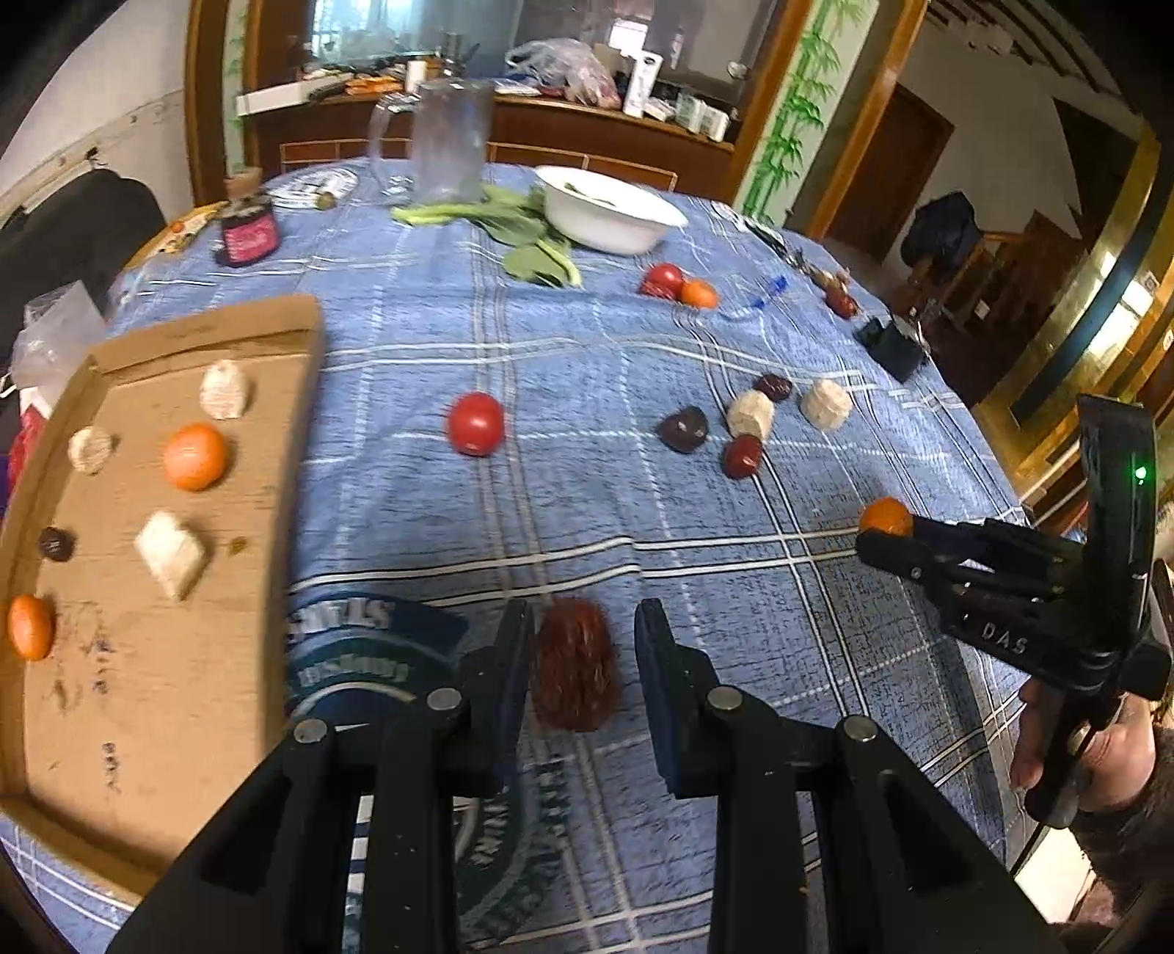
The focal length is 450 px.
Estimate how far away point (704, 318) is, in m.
0.341
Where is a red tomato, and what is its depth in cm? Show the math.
Position in the image: (475, 419)
Endpoints: (475, 392), (475, 456)
Apparent span = 456 - 392 = 64 px
Physical span ≈ 3.1 cm
Distance = focal length × physical span / apparent span = 450 × 3.1 / 64 = 21.8 cm
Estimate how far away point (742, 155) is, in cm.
74.1
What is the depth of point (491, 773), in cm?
6.5
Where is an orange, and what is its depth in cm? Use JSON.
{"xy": [886, 514], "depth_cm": 18.9}
